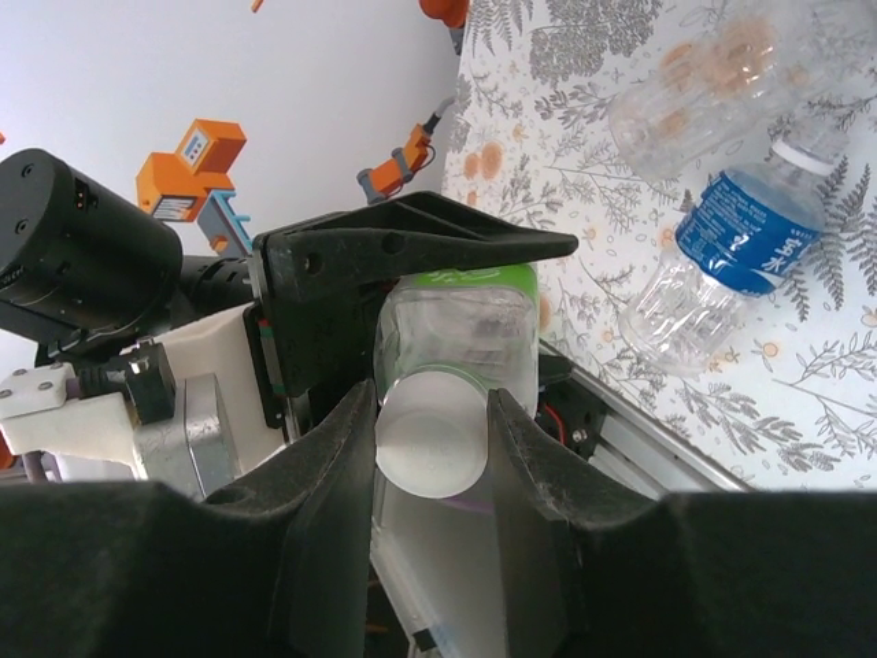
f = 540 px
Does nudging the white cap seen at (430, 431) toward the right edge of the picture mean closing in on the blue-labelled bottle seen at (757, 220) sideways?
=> yes
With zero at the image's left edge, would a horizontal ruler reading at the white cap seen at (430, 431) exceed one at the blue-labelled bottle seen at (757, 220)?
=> no
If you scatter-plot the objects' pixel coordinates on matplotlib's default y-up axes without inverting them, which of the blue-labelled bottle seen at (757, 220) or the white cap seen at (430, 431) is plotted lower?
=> the blue-labelled bottle
